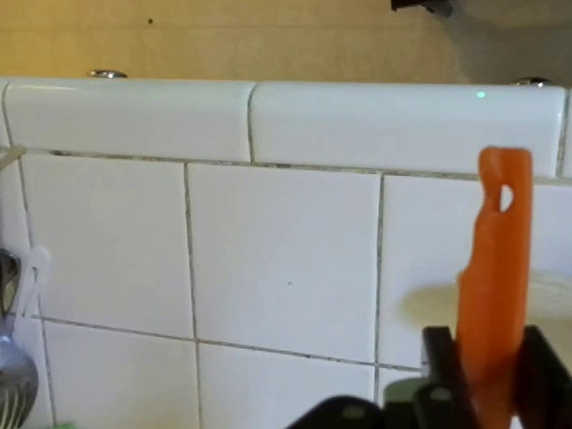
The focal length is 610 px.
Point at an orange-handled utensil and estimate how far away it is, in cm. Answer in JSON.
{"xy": [493, 278], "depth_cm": 15.4}
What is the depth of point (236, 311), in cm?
35.4
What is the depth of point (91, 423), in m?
0.409
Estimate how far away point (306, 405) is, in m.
0.358
